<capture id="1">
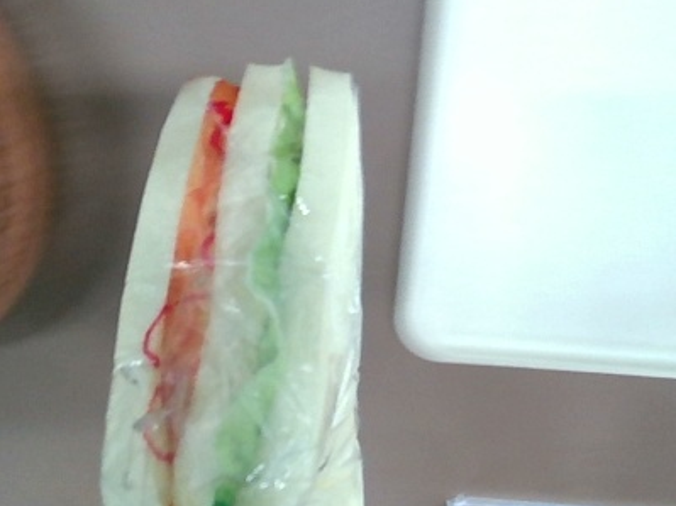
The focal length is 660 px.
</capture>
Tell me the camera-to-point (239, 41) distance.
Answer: 0.379 metres.
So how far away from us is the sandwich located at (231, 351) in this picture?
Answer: It's roughly 0.123 metres from the lens.
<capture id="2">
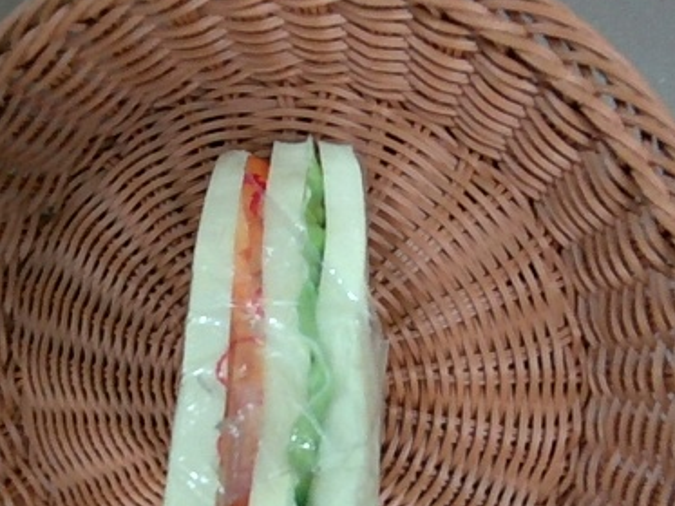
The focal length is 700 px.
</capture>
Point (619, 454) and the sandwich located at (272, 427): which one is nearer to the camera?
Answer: The closer one is the sandwich located at (272, 427).
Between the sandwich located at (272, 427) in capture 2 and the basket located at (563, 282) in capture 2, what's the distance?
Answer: Close to 0.131 metres.
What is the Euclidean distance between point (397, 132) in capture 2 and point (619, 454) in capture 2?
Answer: Straight line: 0.132 metres.
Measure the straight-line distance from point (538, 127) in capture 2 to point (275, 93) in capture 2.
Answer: 0.089 metres
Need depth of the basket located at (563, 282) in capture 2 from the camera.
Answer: The basket located at (563, 282) in capture 2 sits about 0.250 metres away.
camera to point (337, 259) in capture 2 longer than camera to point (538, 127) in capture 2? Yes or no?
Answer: no
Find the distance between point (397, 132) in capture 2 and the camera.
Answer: Around 0.250 metres.
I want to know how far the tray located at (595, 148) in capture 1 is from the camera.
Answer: About 0.390 metres.
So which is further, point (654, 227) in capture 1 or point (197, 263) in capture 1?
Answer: Point (654, 227) in capture 1, it's more distant.
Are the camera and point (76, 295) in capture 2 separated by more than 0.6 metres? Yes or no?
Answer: no
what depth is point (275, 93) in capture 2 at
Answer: Point (275, 93) in capture 2 sits about 0.252 metres away.
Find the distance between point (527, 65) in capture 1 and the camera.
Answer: Approximately 0.375 metres.
